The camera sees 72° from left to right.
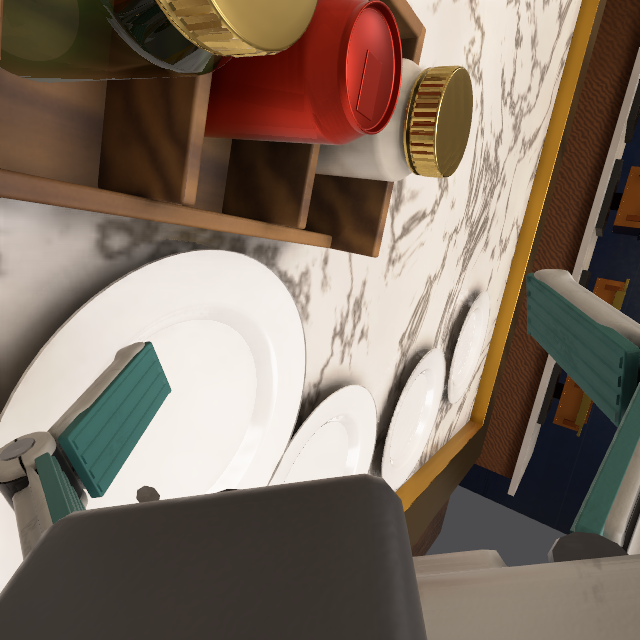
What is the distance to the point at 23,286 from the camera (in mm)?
213

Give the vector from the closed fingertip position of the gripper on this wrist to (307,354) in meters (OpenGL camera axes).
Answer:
(-0.019, -0.029, -0.275)

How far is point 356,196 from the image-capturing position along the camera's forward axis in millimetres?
329

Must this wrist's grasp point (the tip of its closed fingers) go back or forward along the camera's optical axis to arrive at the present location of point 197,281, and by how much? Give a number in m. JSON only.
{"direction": "forward", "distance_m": 0.107}

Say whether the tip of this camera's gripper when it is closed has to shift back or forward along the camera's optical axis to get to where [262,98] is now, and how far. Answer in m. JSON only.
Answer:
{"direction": "forward", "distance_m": 0.019}

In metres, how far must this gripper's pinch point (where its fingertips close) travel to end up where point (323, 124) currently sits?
0.091

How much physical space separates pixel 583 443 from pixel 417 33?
575.6cm

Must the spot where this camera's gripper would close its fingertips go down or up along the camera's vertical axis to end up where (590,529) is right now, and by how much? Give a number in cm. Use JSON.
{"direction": "down", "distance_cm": 2.6}

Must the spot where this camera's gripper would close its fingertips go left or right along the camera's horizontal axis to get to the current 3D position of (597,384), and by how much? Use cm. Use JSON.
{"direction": "right", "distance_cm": 7.0}

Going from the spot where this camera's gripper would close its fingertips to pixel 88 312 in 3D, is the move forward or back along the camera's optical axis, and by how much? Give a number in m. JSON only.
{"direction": "forward", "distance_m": 0.050}

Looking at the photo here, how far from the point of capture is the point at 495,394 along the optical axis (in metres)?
1.346

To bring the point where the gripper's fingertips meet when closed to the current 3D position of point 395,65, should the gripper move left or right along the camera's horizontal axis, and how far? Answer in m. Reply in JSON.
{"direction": "right", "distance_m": 0.029}

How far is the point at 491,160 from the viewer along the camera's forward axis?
2.659 feet

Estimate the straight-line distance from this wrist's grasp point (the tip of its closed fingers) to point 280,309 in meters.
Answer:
0.191

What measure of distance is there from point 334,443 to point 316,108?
437 millimetres

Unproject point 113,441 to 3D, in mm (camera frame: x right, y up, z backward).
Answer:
(-67, -39, -142)

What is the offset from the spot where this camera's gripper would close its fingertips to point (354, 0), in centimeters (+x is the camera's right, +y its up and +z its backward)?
(0.8, 13.2, -0.1)

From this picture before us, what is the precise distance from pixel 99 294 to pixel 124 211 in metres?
0.051

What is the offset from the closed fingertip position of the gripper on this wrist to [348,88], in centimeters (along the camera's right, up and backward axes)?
(0.6, 10.0, -0.6)

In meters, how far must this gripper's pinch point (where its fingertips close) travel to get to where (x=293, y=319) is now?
0.206
